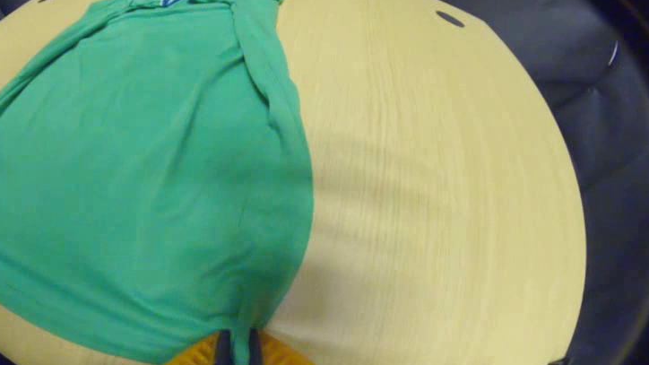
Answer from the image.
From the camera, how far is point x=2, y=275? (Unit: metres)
I'd estimate 0.084 m.

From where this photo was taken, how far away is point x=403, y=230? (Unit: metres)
About 0.171 m.

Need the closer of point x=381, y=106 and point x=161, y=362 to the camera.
The closer one is point x=161, y=362.

